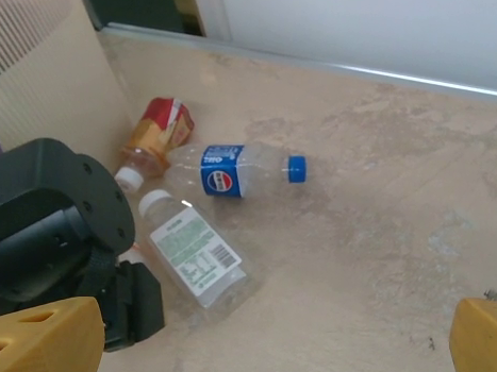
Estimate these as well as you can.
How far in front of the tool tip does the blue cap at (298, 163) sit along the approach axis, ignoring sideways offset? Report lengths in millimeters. Roughly 345 millimetres.
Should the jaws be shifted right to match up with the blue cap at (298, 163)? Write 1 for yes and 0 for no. 1
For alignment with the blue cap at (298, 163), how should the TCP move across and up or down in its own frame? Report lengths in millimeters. 23 millimetres right, 132 millimetres down.
